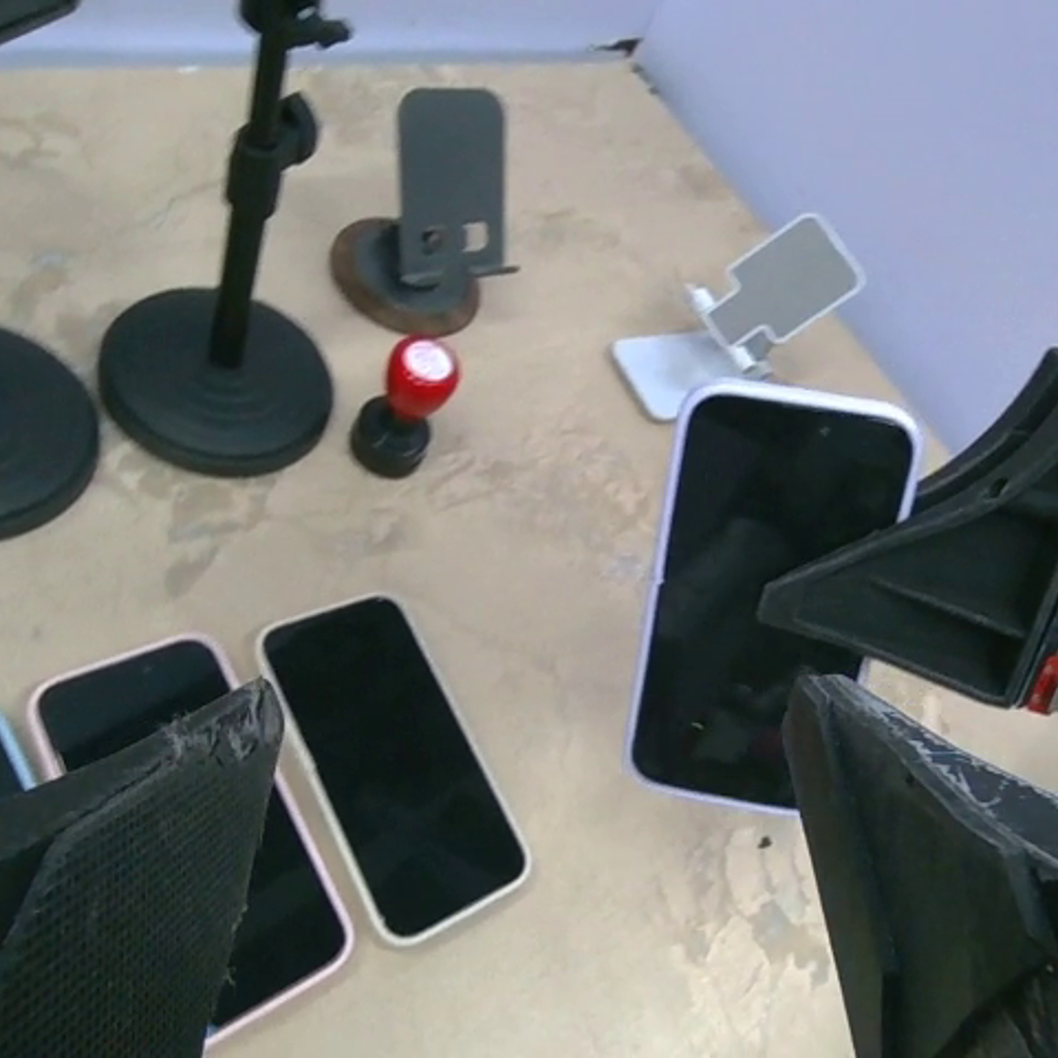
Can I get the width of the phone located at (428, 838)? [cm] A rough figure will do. 7 cm
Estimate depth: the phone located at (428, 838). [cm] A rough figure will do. 40 cm
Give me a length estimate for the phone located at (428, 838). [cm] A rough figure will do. 15 cm
